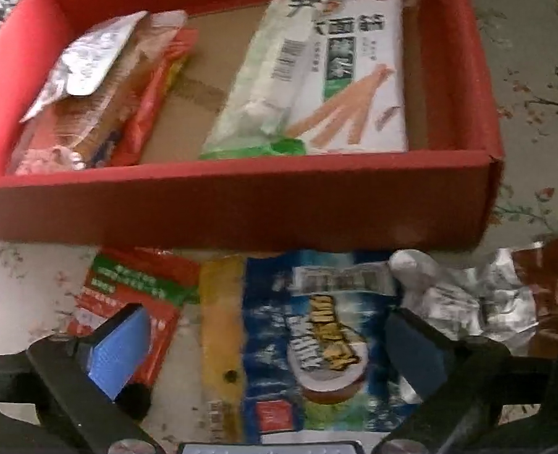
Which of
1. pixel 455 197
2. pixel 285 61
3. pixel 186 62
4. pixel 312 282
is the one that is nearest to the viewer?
pixel 455 197

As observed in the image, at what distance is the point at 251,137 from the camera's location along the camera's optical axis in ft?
0.672

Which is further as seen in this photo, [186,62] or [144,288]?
[186,62]

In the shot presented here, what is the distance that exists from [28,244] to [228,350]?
15.5 centimetres

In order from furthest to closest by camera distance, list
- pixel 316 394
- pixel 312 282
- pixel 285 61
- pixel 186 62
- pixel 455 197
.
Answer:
pixel 186 62 > pixel 285 61 > pixel 312 282 > pixel 316 394 > pixel 455 197

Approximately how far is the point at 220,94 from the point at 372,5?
97mm

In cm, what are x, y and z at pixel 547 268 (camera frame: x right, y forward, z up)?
(10.1, 15.3, -1.6)

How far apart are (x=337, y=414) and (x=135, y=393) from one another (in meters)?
0.096

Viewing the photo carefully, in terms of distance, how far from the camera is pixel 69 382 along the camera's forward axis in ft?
0.240

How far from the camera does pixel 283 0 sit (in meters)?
0.224

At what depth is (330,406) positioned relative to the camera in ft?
0.508

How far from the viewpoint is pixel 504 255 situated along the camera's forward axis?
0.158m

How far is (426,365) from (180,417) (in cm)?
12.8

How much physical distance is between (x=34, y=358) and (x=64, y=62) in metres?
0.199

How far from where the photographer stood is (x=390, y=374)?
155 mm

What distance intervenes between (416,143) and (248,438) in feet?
0.466

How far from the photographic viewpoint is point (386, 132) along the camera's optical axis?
0.609ft

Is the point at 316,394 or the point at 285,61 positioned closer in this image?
the point at 316,394

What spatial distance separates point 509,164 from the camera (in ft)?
0.615

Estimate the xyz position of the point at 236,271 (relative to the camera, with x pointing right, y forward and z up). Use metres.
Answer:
(-0.018, 0.199, -0.019)

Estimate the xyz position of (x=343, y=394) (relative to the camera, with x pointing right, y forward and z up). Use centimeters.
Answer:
(2.3, 15.5, -5.9)

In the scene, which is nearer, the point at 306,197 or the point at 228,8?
the point at 306,197

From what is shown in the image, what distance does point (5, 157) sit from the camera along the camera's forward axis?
0.867ft
